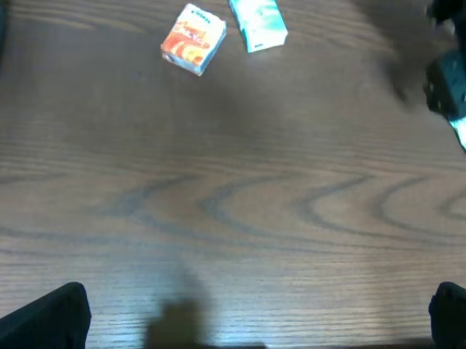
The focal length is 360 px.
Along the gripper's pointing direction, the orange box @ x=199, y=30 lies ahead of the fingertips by 0.38 meters.
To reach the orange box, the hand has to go left.
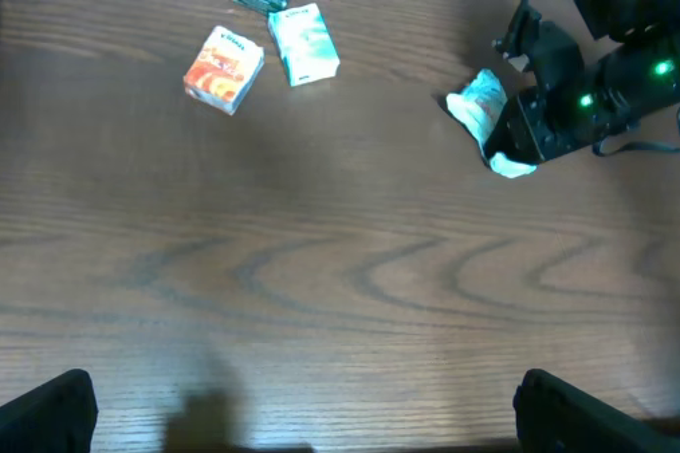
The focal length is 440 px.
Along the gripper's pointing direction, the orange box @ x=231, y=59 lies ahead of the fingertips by 0.38 meters.
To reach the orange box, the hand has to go left.
